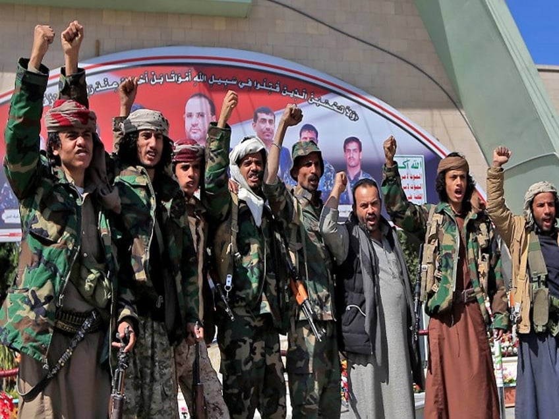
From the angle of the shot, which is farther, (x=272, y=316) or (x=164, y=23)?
(x=164, y=23)

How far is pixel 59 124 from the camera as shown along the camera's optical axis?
246 cm

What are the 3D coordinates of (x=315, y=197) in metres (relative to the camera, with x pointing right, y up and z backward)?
(0.21, 0.07, -3.87)

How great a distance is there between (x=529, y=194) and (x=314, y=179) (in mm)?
1411

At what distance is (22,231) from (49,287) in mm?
278

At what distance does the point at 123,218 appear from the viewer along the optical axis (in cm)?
266

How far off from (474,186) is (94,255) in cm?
253

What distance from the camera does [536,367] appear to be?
3.94 meters

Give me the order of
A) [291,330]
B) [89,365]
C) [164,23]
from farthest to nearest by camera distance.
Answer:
[164,23], [291,330], [89,365]

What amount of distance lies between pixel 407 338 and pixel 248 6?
5.07m

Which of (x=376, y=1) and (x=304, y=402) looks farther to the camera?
(x=376, y=1)

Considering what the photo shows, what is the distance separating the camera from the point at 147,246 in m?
2.65

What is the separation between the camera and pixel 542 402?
3891 mm

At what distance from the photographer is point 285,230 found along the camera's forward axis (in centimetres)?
355

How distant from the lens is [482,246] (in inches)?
152

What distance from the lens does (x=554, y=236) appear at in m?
4.12

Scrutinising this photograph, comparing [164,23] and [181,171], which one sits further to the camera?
[164,23]

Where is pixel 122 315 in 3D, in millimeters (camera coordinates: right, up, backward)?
(-600, -405, -2486)

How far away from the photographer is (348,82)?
26.2 feet

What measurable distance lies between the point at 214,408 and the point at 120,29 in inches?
219

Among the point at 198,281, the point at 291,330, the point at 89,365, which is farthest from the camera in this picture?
the point at 291,330

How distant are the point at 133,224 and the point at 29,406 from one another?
0.80m

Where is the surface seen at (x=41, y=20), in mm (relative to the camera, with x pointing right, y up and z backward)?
(-2671, 2117, -7277)
